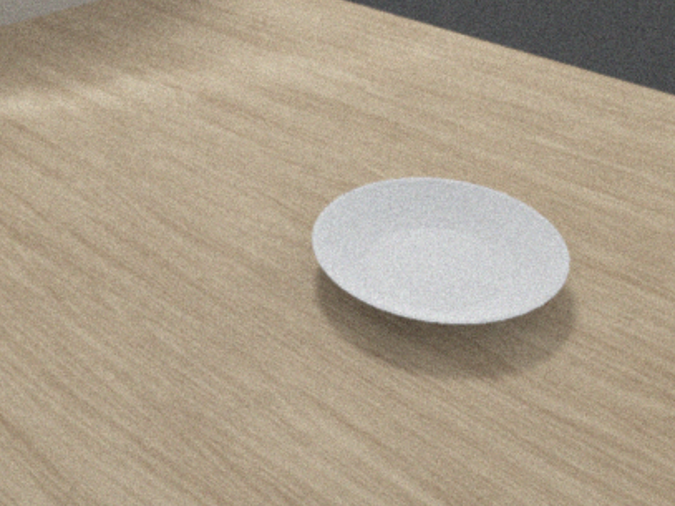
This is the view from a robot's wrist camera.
<question>what is distance of the plate near 440,251 to the camera
Give it in centimetres. Reply in plain English.</question>
<answer>The depth is 53.9 cm.</answer>
<question>what is distance of pixel 257,98 to the camera
Give it in centimetres. Reply in plain English.</question>
<answer>The depth is 74.1 cm.</answer>
<question>what is distance of pixel 173,5 to the camera
Give it in centimetres. Reply in plain English.</question>
<answer>The depth is 95.6 cm.</answer>
<question>what is distance of pixel 355,425 to the camera
Give it in centimetres. Reply in plain English.</question>
<answer>The depth is 41.2 cm.</answer>
<question>what is distance of pixel 234,422 to the camera
Give it in centimetres. Reply in plain English.</question>
<answer>The depth is 41.0 cm.</answer>
<question>what is distance of pixel 194,390 to the camera
Give it in centimetres. Reply in plain English.</question>
<answer>The depth is 42.7 cm.</answer>
